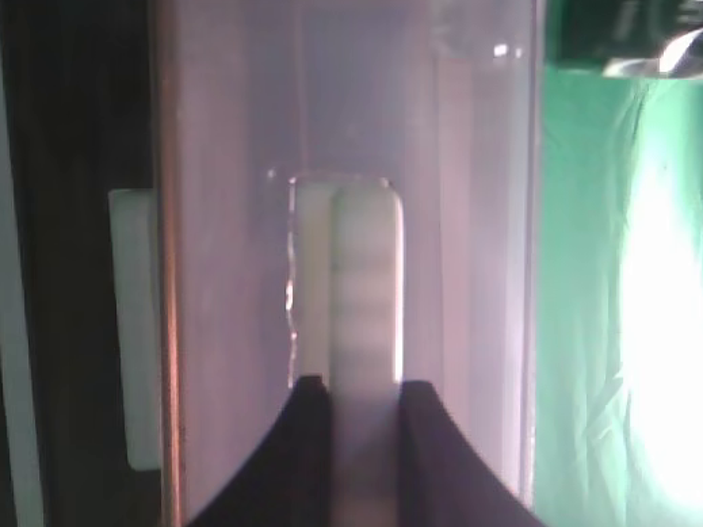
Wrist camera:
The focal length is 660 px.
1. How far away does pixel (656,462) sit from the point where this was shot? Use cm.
52.1 cm
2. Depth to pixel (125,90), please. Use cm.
25.7 cm
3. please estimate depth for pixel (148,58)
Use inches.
10.1 in
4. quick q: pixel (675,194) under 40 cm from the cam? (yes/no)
no
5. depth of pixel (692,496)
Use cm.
53.0 cm
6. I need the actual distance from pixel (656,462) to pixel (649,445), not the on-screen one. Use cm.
1.6 cm
